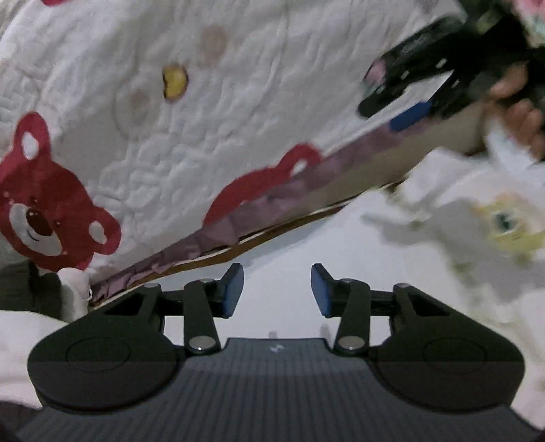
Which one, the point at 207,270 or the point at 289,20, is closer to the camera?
the point at 289,20

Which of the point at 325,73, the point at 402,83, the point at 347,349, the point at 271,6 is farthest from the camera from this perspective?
the point at 325,73

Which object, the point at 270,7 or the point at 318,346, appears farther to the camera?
the point at 270,7

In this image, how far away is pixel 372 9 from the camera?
25.8cm

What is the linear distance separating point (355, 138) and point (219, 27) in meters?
0.237

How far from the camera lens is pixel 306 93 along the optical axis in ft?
0.979

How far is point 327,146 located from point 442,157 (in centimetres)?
20.4

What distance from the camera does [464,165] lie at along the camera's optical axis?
355 millimetres

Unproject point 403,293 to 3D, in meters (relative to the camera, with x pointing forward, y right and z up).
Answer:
(0.090, 0.050, -0.030)

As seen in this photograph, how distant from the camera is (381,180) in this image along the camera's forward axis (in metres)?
0.399

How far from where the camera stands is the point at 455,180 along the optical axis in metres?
0.346

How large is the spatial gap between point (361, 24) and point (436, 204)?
0.279m

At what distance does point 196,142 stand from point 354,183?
23.9 cm

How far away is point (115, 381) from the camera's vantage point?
0.139 ft

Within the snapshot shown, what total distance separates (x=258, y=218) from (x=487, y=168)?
1.443 feet

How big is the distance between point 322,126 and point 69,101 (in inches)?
12.82

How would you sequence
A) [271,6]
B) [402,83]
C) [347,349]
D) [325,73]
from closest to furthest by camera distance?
[347,349] → [402,83] → [271,6] → [325,73]

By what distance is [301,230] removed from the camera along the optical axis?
36.4 cm

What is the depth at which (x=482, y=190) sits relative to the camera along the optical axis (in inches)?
13.22

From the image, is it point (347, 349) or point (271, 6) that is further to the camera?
point (271, 6)

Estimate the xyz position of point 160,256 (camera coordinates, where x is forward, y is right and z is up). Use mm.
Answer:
(343, -164, -56)

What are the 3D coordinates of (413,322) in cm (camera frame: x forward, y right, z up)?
(6.7, 4.2, -3.2)

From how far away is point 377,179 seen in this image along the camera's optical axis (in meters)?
0.396
